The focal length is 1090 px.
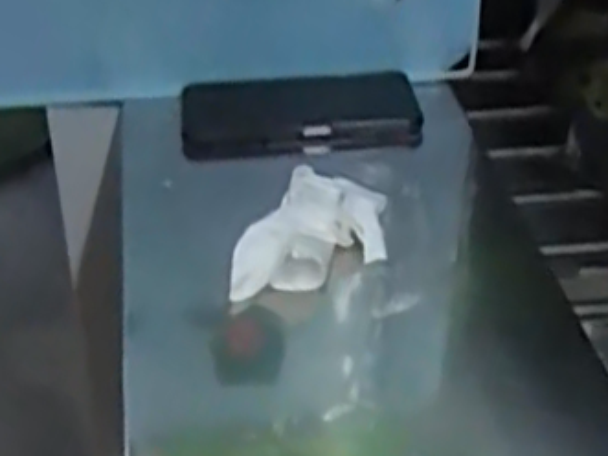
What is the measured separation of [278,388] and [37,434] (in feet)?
3.45

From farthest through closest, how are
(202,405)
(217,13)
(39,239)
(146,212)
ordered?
(39,239) > (202,405) > (217,13) > (146,212)

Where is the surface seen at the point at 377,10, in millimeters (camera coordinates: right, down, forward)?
(57, -170, 863)

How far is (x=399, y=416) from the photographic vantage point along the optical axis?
1082 mm

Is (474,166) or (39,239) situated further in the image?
(39,239)

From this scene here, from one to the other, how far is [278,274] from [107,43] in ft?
0.89

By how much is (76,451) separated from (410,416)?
2.912 feet

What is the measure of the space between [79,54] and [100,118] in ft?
0.16

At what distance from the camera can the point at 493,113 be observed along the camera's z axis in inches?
38.47

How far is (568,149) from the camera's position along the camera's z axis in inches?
33.58

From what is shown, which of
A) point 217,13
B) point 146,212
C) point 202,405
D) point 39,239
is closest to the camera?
point 146,212

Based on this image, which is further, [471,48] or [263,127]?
[471,48]

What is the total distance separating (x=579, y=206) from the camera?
0.83 m

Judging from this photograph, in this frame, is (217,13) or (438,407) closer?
(217,13)

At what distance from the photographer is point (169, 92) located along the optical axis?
32.87 inches

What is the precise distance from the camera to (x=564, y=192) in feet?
2.70

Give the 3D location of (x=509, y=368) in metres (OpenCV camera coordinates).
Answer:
(0.176, 0.120, 0.930)

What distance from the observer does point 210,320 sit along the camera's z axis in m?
0.94

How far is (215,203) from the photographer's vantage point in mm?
743

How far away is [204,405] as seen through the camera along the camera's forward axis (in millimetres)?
1008

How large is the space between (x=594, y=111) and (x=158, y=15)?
0.34 metres

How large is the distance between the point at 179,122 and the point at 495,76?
34.5cm

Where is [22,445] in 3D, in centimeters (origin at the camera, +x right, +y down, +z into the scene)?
(-49.4, 38.2, 189.2)
